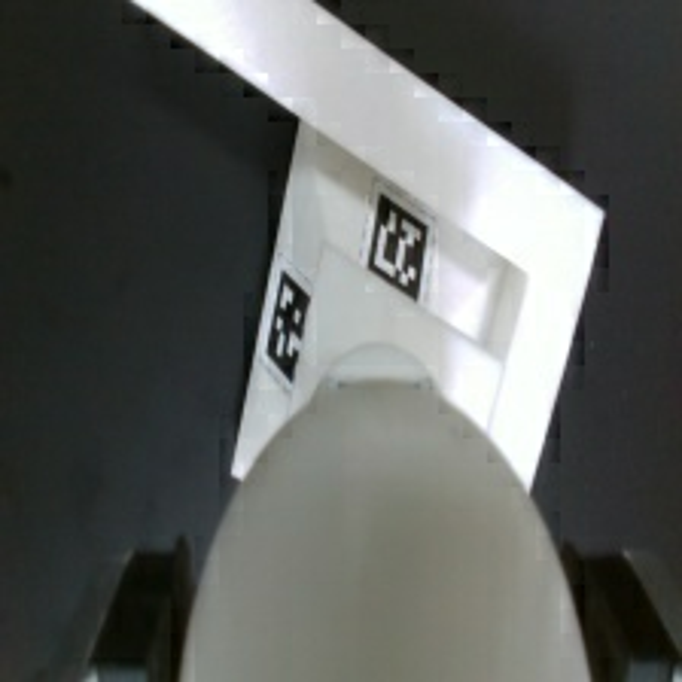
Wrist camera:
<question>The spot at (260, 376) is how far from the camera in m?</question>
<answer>roughly 0.186 metres</answer>
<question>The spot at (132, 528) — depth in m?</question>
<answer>roughly 0.208 metres</answer>
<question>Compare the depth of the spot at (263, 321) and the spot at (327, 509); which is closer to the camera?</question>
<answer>the spot at (327, 509)</answer>
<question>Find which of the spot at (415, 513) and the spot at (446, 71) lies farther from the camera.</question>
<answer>the spot at (446, 71)</answer>
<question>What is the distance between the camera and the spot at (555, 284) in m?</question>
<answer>roughly 0.166 metres</answer>
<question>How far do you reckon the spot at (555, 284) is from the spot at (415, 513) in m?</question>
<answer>roughly 0.120 metres</answer>
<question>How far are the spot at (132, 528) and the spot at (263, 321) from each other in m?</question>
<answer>roughly 0.081 metres</answer>
